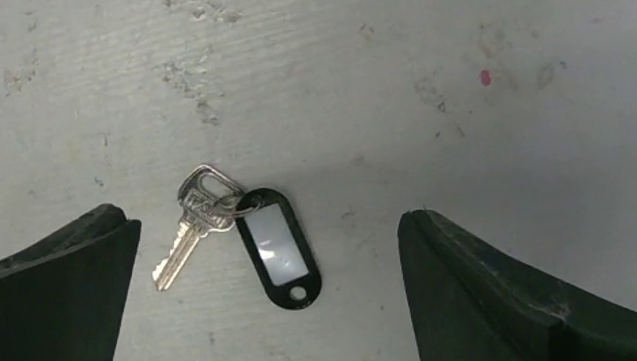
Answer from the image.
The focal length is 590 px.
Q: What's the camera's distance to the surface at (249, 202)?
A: ~0.221 meters
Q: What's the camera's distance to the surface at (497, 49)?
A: ~0.209 meters
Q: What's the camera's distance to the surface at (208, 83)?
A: ~0.216 meters
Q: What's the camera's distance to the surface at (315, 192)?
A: ~0.221 meters
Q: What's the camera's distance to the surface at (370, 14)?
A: ~0.208 meters
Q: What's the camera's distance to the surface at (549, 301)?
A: ~0.085 meters
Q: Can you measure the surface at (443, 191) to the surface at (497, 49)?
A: ~0.054 meters
